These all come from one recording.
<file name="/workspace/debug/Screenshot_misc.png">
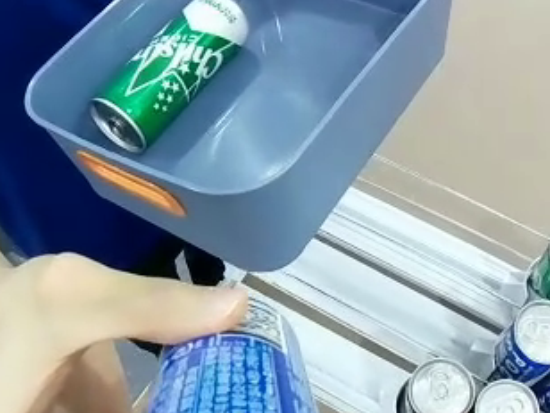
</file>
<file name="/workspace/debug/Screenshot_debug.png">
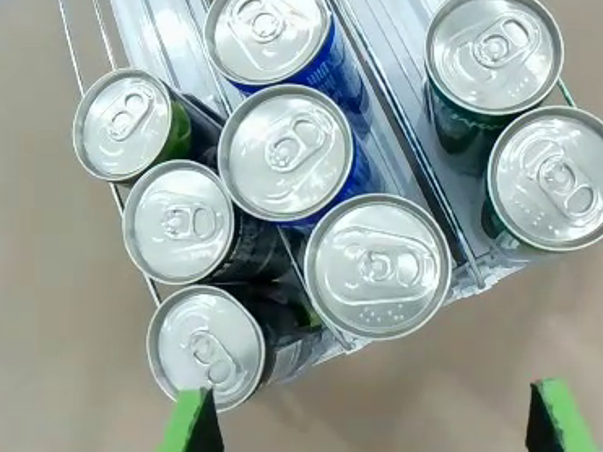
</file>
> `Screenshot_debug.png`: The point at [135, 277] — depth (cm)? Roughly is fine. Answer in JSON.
{"answer_cm": 38}
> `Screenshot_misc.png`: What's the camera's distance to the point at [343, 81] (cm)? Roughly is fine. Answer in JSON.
{"answer_cm": 48}
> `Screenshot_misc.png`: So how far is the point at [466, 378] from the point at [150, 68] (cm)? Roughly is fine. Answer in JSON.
{"answer_cm": 33}
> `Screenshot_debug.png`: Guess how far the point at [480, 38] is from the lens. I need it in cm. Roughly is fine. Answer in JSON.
{"answer_cm": 20}
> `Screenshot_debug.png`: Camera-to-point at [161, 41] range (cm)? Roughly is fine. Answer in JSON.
{"answer_cm": 39}
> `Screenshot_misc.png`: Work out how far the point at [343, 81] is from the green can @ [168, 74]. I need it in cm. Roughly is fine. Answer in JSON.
{"answer_cm": 13}
